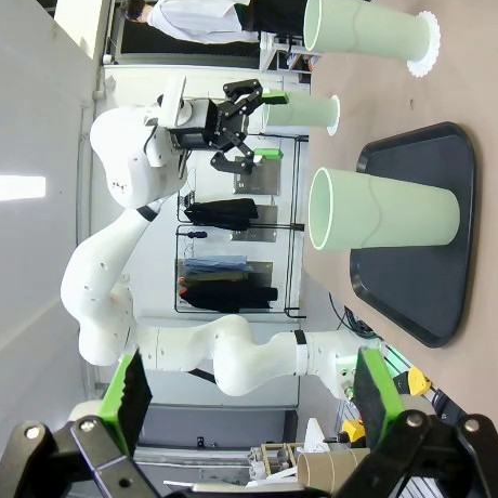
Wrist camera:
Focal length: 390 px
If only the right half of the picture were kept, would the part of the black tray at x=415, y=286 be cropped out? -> No
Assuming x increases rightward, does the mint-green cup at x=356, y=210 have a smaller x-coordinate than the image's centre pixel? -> No
